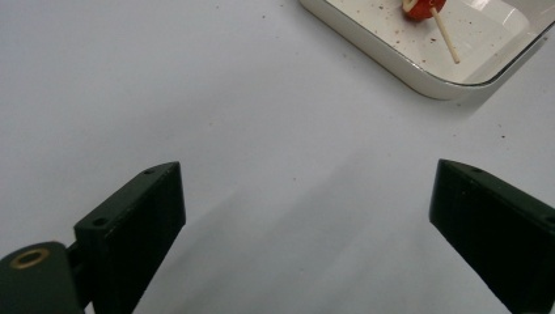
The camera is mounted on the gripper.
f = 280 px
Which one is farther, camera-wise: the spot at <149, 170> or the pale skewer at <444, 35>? the pale skewer at <444, 35>
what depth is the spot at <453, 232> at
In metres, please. approx. 0.083 m
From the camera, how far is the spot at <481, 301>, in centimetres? approx. 11.1 cm
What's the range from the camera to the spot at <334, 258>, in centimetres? approx. 11.5 cm
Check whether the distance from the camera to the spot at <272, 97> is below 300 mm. yes
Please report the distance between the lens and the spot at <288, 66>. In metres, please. approx. 0.169 m
